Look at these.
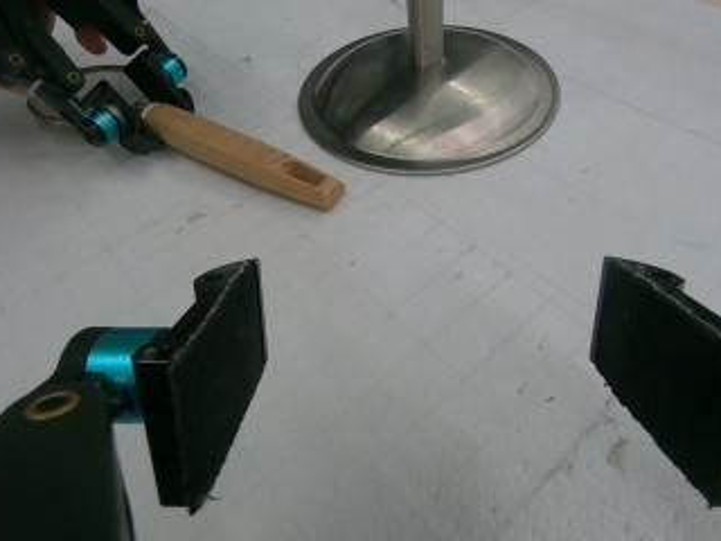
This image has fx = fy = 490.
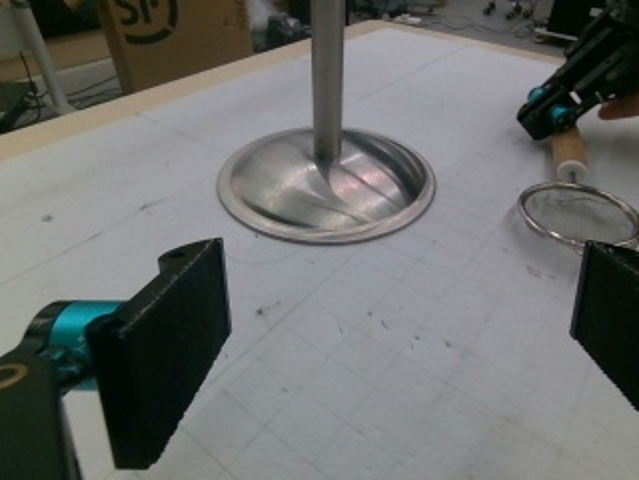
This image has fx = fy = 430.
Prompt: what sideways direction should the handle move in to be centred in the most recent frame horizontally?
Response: left

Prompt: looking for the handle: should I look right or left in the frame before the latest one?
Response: left

